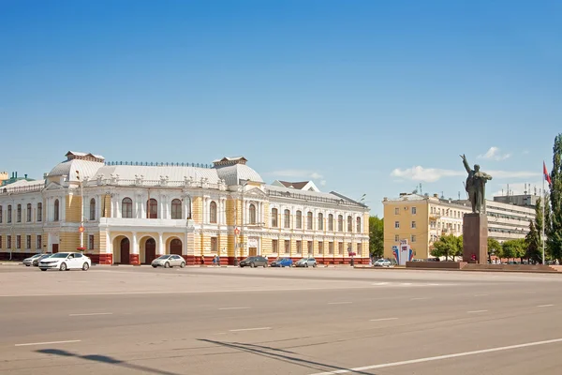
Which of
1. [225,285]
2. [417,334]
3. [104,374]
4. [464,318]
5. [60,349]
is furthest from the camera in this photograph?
[225,285]

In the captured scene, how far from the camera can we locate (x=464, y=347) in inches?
504

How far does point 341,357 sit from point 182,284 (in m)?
23.5

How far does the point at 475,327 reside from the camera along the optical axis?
1587 cm

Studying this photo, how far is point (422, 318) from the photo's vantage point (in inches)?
702

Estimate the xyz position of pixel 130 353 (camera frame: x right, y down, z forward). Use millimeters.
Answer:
(-2452, 2711, 11453)

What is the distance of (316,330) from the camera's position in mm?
14984

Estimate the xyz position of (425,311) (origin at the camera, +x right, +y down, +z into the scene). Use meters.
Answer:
(4.07, 3.49, 19.77)

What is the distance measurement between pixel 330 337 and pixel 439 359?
297cm

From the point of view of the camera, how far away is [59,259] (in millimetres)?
52438

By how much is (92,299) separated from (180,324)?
27.4 ft

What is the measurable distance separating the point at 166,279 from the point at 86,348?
27404 mm

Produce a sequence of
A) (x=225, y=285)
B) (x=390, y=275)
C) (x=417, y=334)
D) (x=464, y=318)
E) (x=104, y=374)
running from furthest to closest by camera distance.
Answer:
(x=390, y=275)
(x=225, y=285)
(x=464, y=318)
(x=417, y=334)
(x=104, y=374)

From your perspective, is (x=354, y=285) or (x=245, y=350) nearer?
(x=245, y=350)

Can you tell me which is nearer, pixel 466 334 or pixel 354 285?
pixel 466 334

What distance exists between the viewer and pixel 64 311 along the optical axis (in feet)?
60.3

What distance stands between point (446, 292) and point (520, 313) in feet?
33.0

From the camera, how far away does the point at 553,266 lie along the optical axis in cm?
5928

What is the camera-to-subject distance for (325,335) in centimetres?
1419

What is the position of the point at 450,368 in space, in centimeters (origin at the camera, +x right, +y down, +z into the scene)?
(255, 273, 1058)

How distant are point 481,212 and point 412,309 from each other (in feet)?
122

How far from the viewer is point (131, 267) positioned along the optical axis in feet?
233

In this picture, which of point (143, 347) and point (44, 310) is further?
point (44, 310)
